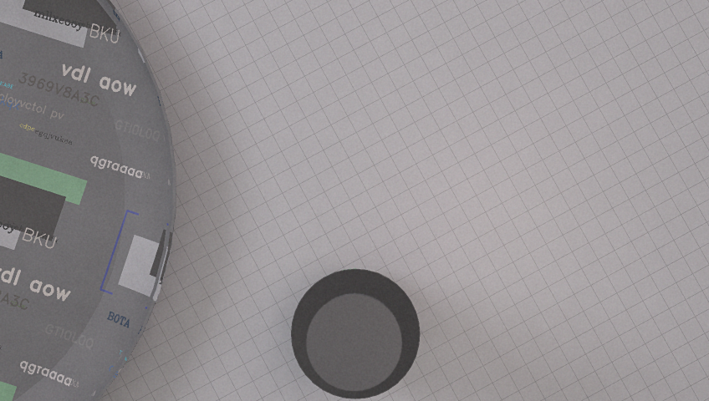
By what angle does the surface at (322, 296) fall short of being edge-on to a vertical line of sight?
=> approximately 22°
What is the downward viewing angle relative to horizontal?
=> approximately 86°
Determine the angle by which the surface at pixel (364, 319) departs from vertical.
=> approximately 90°
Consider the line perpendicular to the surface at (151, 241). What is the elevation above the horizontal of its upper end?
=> approximately 61°
